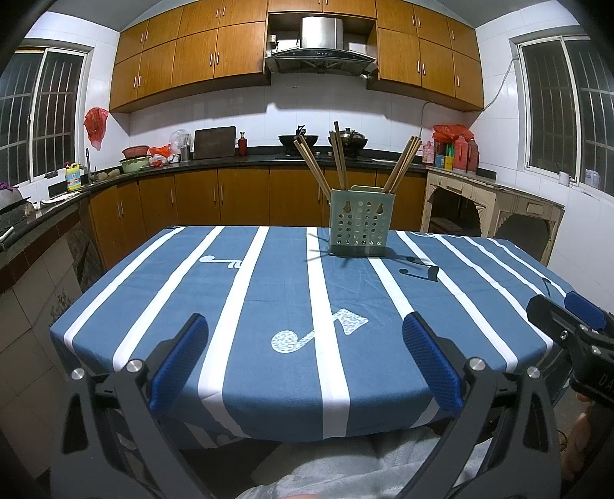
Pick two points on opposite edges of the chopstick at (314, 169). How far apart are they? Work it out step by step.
True size: about 12.5 cm
Edges: (299, 142), (330, 196)
Size in the image = sqrt((330 - 299)^2 + (196 - 142)^2) = 62 px
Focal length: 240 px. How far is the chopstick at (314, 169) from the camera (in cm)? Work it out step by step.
Depth = focal length * true size / size in the image = 240 * 12.5 / 62 = 48.4 cm
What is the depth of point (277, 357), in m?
0.251
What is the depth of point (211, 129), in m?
1.855
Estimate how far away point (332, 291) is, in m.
0.379
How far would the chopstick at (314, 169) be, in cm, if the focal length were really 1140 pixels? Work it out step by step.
Depth = focal length * true size / size in the image = 1140 * 12.5 / 62 = 229.8 cm
